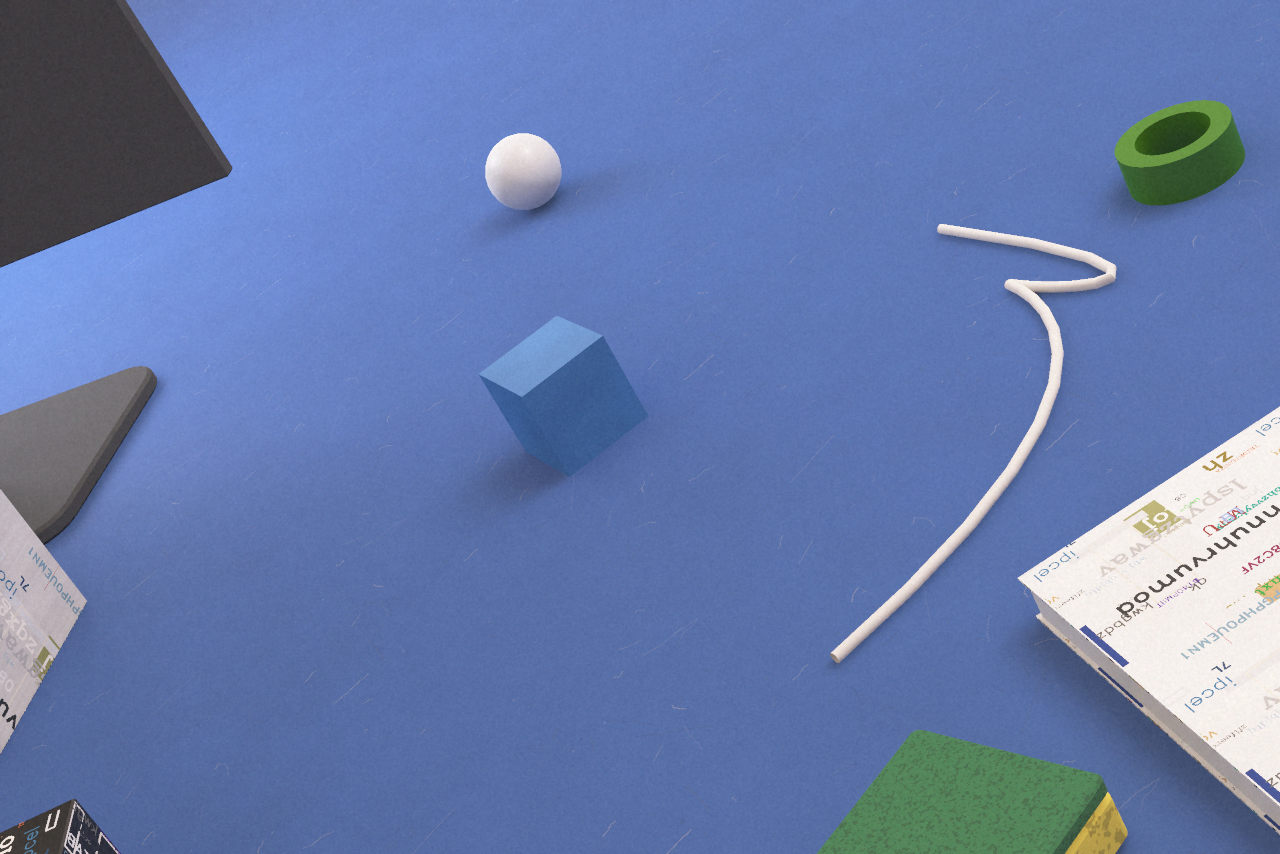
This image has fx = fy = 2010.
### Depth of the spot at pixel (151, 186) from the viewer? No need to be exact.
40 inches

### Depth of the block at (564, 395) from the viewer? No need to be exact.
34 inches

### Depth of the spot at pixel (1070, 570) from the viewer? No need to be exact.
25 inches

